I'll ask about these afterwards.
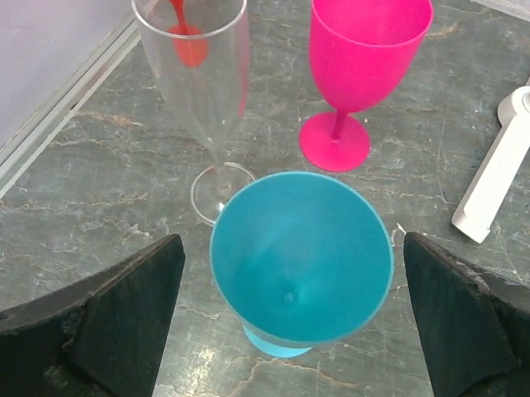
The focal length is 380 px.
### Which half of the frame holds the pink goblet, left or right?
right

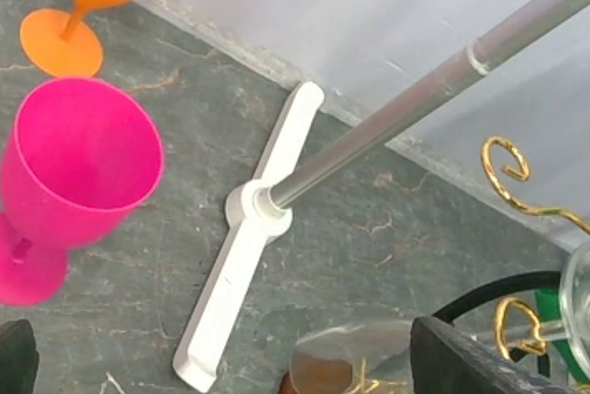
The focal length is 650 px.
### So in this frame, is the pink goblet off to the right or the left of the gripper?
left

